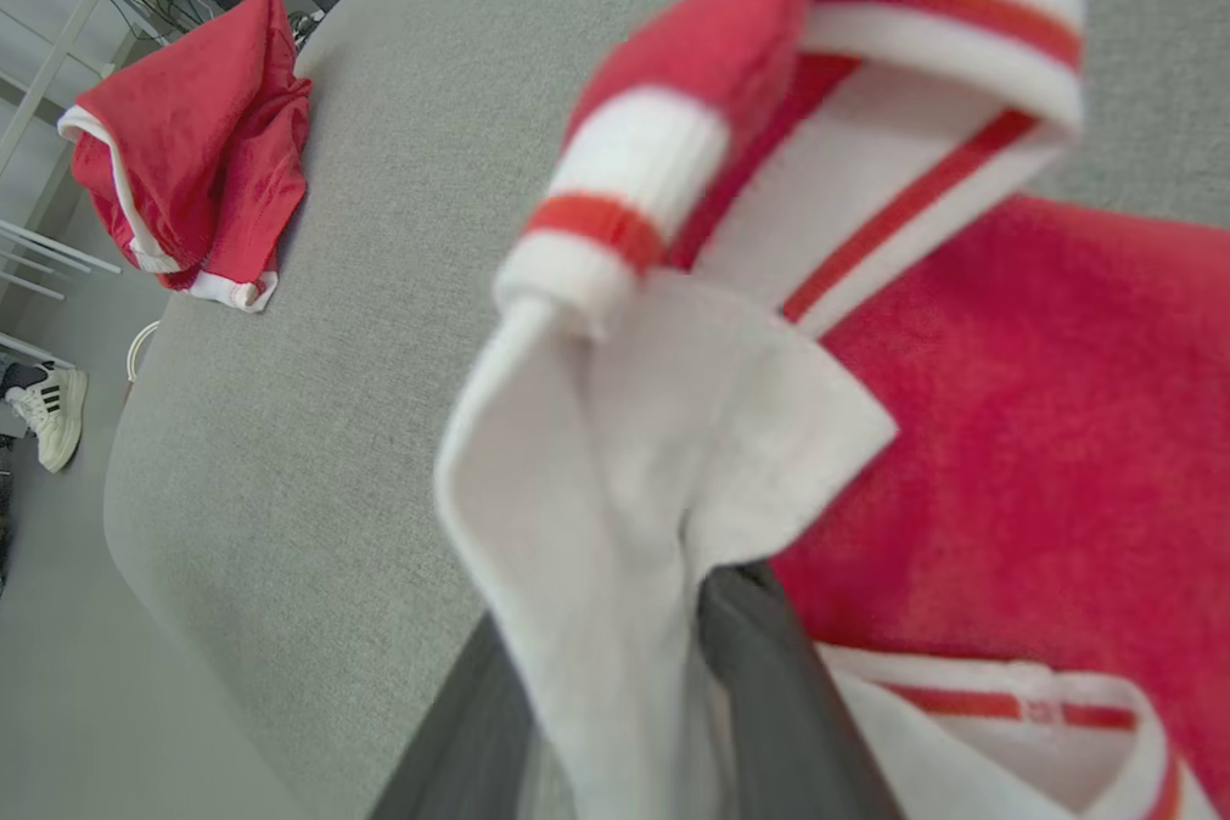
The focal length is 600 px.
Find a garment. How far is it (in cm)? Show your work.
Location: (186, 129)
Edges: (111, 235), (306, 122)
Size in pixels = √((306 − 111)² + (235 − 122)²) = 225 px
Actual size ≈ 12.1 cm
Depth = focal length × actual size ÷ size in pixels = 600 × 12.1 ÷ 225 = 32.3 cm
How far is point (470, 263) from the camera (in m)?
0.24
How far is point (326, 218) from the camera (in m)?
0.31
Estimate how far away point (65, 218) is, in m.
1.89
